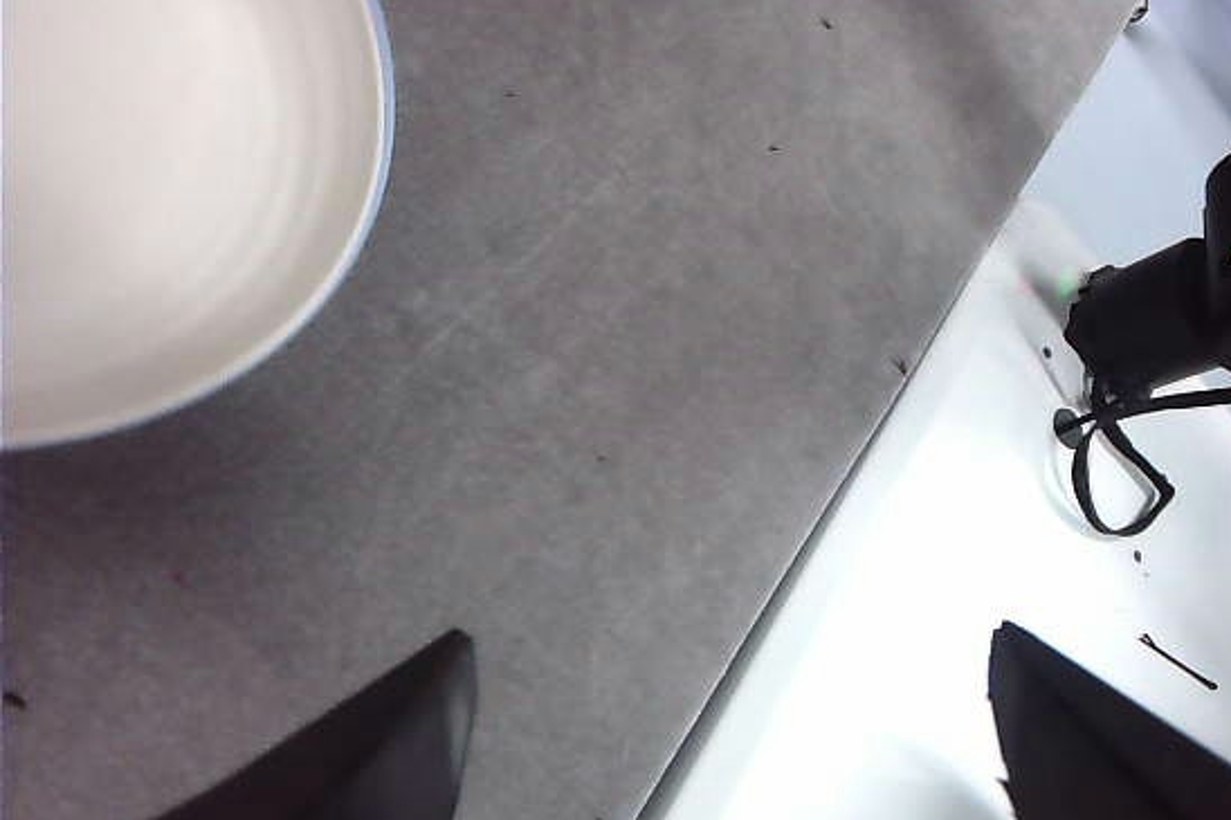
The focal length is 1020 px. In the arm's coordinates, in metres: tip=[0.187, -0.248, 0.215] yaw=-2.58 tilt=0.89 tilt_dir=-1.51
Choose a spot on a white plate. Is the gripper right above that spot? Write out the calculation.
White plate: at (158, 140)
Spot straight below the gripper: (375, 759)
Offset right in the image: about -0.083 m
Offset up in the image: about 0.154 m
Image right, in the arm's axes = (cos(yaw), sin(yaw)) = (cos(-2.58), sin(-2.58)) = (-0.846, -0.533)
Image up, in the arm's axes = (-sin(yaw), cos(yaw)) = (0.533, -0.846)
Move = offset right * image right + offset up * image up = -0.083 * (-0.846, -0.533) + 0.154 * (0.533, -0.846) = (0.152, -0.086) m
Goal = tip + move = (0.187, -0.248) + (0.152, -0.086) = (0.339, -0.334) m
Distance to move = sqrt(0.152^2 + (-0.086)^2) = 0.175 m
Lined up (within 0.02 m)? 0.175 >= 0.02, so no
